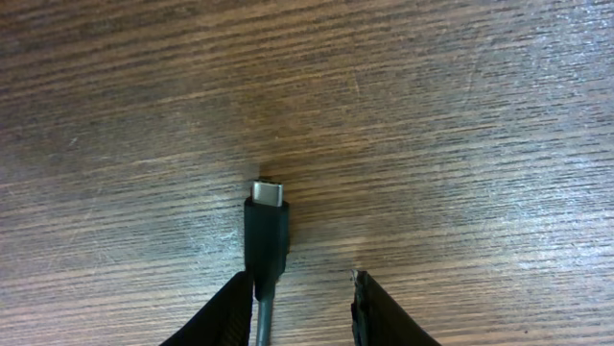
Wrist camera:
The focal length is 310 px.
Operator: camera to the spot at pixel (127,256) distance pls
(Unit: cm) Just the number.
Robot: 9.8
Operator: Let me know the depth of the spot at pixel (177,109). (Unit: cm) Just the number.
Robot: 7.9
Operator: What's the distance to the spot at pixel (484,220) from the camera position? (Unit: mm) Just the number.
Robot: 89
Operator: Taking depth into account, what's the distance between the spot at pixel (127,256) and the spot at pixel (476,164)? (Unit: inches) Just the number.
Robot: 4.2
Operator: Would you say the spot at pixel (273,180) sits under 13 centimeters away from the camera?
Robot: Yes.
